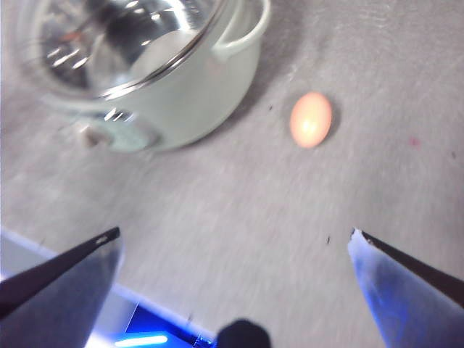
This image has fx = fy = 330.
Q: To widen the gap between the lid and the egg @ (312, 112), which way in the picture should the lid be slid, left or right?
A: Left.
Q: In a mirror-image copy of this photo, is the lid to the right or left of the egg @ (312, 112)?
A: Right.
